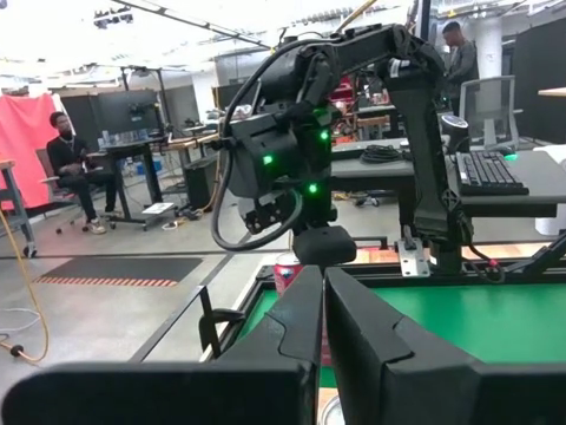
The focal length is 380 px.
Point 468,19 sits 179 inches from the camera.
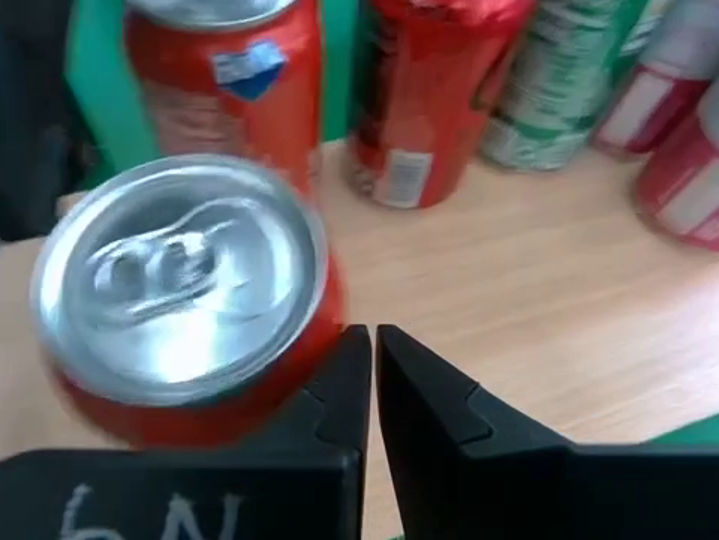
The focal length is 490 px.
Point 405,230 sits 10 inches from the camera.
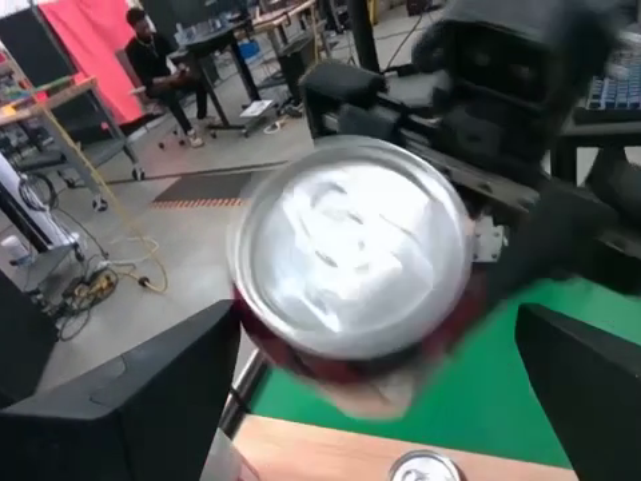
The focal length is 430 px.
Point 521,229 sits 7 inches from the camera.
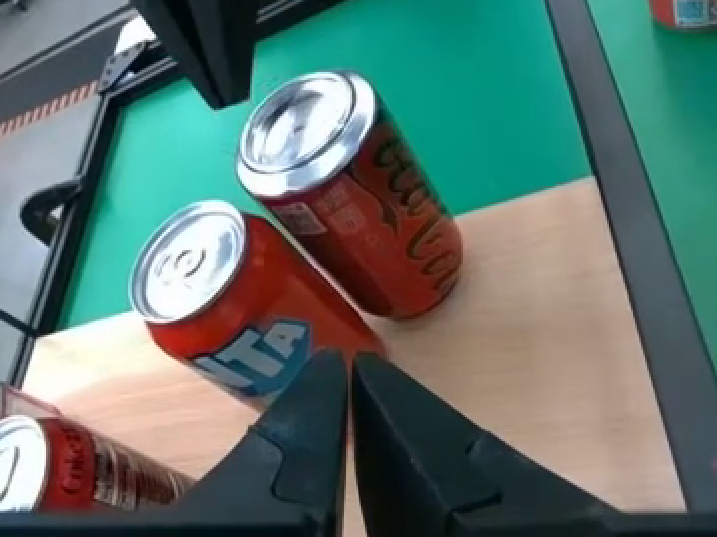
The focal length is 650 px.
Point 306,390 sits 3 inches from the camera.
